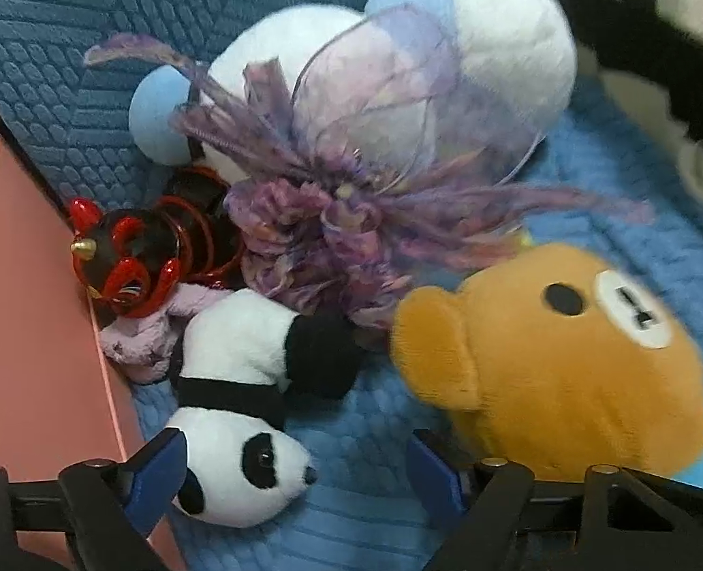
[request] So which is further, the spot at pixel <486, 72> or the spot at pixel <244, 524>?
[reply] The spot at pixel <486, 72>.
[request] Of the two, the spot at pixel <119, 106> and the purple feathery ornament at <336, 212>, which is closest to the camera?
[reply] The purple feathery ornament at <336, 212>.
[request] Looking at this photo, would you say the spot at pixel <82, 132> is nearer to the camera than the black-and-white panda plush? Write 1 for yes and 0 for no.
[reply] 0
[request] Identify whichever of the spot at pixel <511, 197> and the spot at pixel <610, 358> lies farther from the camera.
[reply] The spot at pixel <511, 197>.
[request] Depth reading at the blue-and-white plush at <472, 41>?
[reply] 9 inches.
